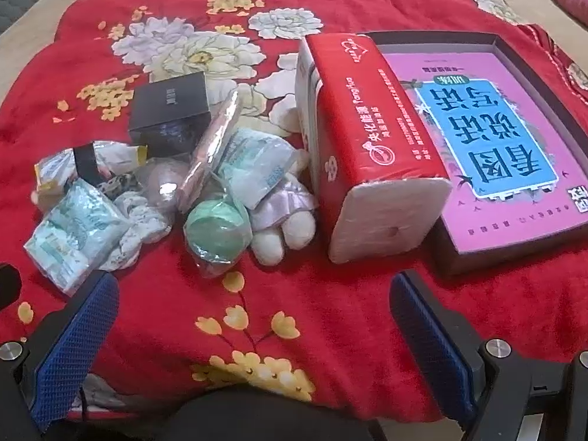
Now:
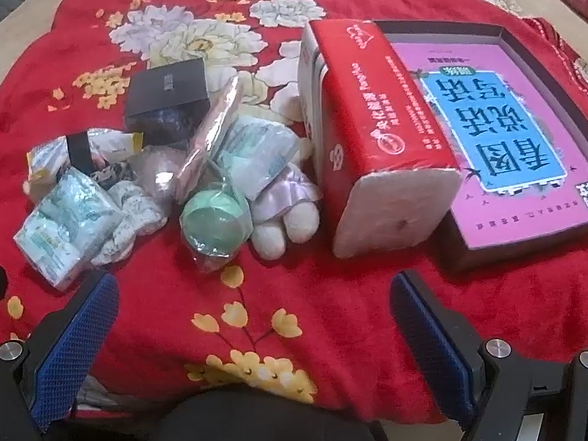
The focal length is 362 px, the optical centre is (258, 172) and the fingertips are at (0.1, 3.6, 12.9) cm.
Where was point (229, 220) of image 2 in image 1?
[230, 228]
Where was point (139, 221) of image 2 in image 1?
[145, 230]
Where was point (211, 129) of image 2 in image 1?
[212, 142]
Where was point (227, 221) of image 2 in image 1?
[229, 230]
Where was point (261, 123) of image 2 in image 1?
[260, 136]
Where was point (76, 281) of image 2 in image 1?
[83, 286]
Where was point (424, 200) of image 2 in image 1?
[415, 208]
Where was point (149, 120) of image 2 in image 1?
[153, 133]
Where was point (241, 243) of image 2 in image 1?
[241, 250]
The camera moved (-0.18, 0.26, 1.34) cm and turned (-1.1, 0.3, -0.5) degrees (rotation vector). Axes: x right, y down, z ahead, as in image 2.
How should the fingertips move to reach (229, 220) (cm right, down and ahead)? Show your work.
In image 1: (230, 228)
Lens distortion: small
Corrected for the turn = (230, 228) rotated by (1.1, -0.3, 0.5) degrees = (228, 221)
Shift in x = 228 - 229 = -1 px, too small to triangulate
Estimated depth: about 21.7 cm
Right of the camera = (x - centre x) * depth / focal length = (229 - 258) * 21.7 / 362 = -1.7 cm
Down from the camera = (y - centre y) * depth / focal length = (220 - 172) * 21.7 / 362 = 2.9 cm
Offset = (right, down, depth) - fingertips = (-1.7, 2.9, 21.7) - (0.1, 3.6, 12.9) = (-1.8, -0.7, 8.8) cm
Between the fingers? no
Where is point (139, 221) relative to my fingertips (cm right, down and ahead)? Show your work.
In image 1: (145, 230)
Lens distortion: small
Corrected for the turn = (145, 230) rotated by (1.1, -0.3, 0.5) degrees = (143, 222)
Shift in x = 143 - 139 = 4 px, too small to triangulate
Estimated depth: about 24.8 cm
Right of the camera: about -8.5 cm
Down from the camera: about 3.5 cm
Offset = (right, down, depth) - fingertips = (-8.5, 3.5, 24.8) - (0.1, 3.6, 12.9) = (-8.6, -0.1, 11.9) cm
Between the fingers? no
